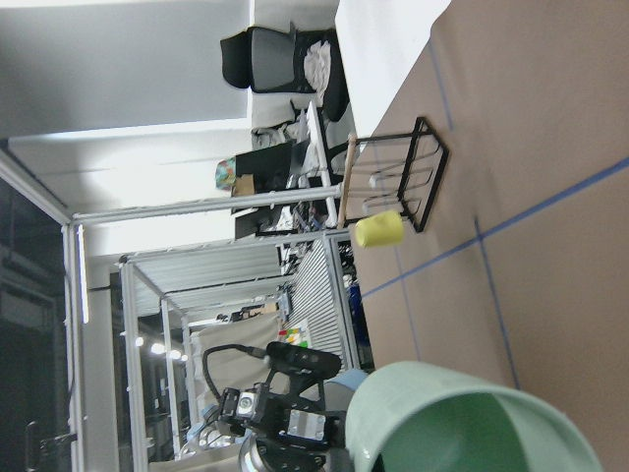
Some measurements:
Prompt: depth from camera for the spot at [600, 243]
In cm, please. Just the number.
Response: 54.5

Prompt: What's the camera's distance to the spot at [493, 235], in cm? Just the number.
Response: 76.3

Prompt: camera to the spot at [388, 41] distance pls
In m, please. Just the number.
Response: 1.337

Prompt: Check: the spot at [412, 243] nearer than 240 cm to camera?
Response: Yep.

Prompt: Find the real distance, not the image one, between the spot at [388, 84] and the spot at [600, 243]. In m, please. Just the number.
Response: 0.957

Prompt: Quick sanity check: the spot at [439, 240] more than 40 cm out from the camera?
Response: Yep.

